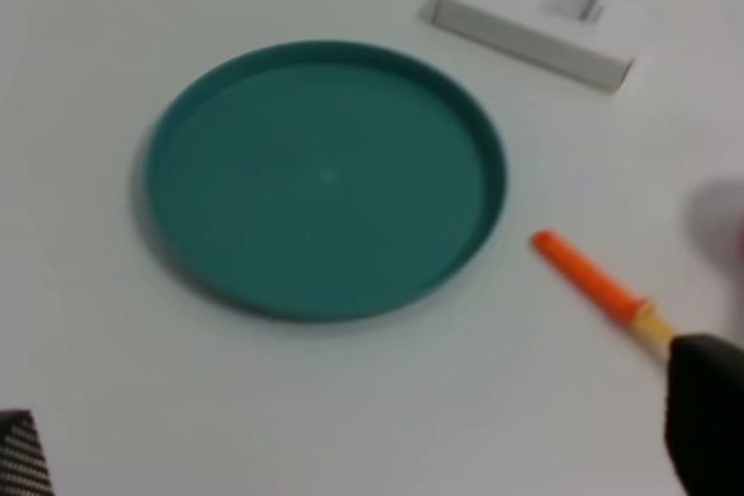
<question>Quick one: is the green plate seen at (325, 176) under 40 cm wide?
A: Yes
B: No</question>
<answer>A: Yes</answer>
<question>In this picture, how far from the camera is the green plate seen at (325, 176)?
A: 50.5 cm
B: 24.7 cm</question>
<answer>A: 50.5 cm</answer>
